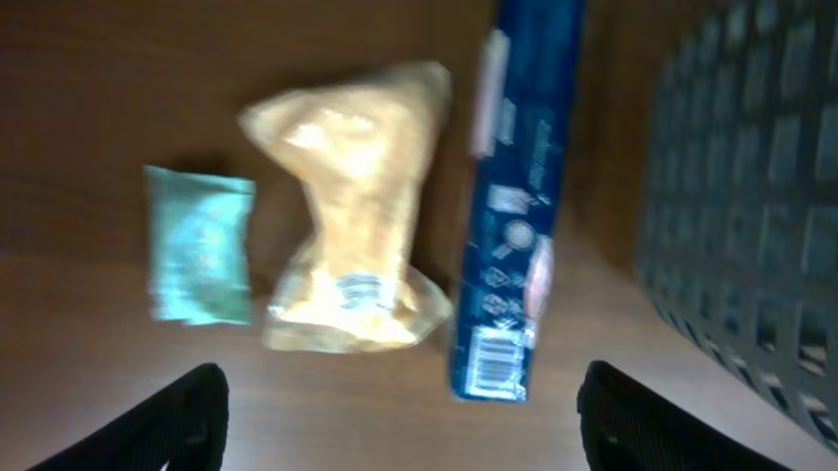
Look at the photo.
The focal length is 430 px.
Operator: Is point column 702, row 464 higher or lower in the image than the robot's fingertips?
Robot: lower
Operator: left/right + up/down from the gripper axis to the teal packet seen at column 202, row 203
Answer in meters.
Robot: 0.155 m left, 0.040 m down
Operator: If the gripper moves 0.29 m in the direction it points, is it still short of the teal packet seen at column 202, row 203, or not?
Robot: no
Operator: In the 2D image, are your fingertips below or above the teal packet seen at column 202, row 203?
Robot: below
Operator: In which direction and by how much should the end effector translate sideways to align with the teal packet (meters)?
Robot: 0.155 m left
